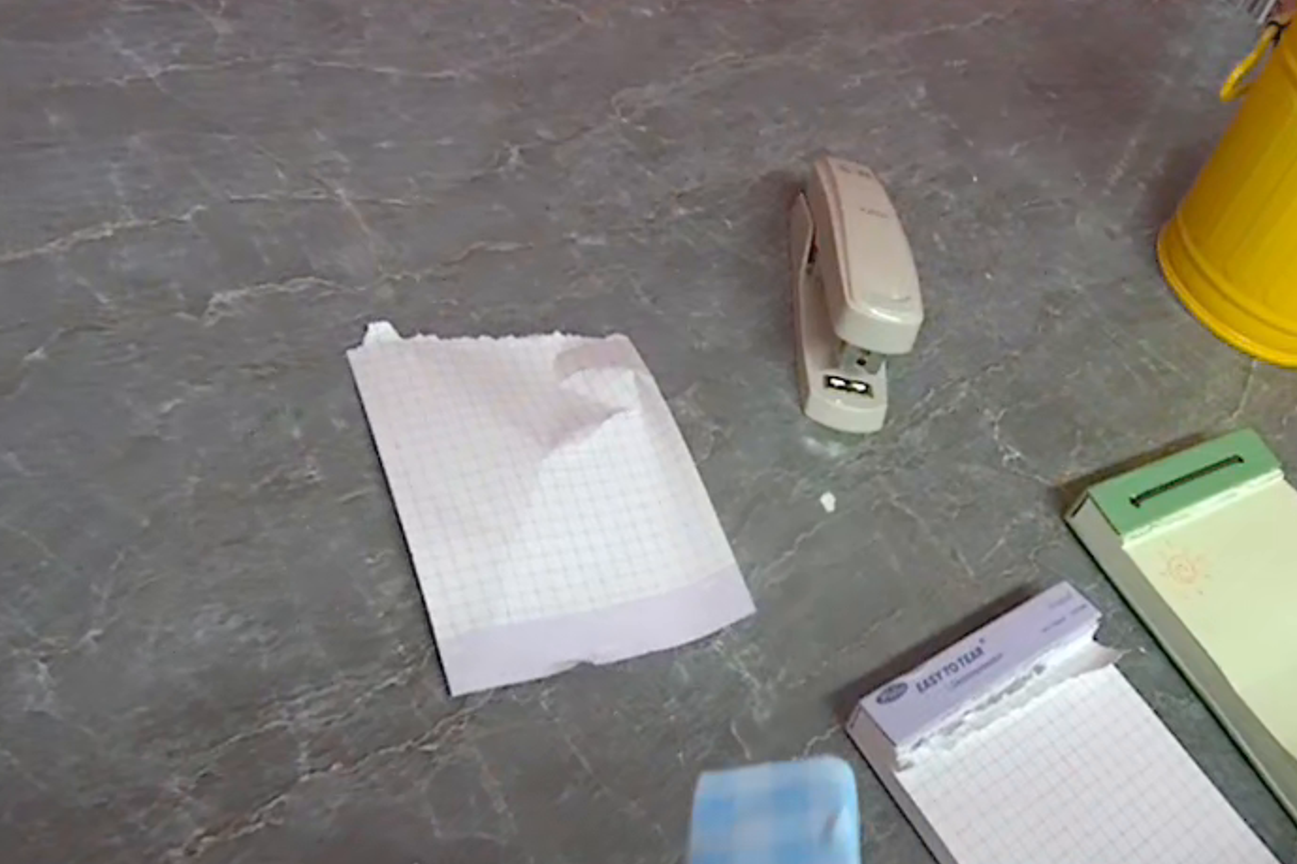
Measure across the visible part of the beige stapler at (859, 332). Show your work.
Actual size ≈ 9.4 cm
Edge pixels: (850, 165), (865, 431)
Apparent size = √((865 - 850)² + (431 - 165)²) = 266 px
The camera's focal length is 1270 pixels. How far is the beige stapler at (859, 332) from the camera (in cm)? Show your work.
Depth = focal length × actual size / apparent size = 1270 × 9.4 / 266 = 44.9 cm
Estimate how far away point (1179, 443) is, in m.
0.489
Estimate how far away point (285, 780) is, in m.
0.303
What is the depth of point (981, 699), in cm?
36.7
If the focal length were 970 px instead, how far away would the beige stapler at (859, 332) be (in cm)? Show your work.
Depth = focal length × actual size / apparent size = 970 × 9.4 / 266 = 34.3 cm
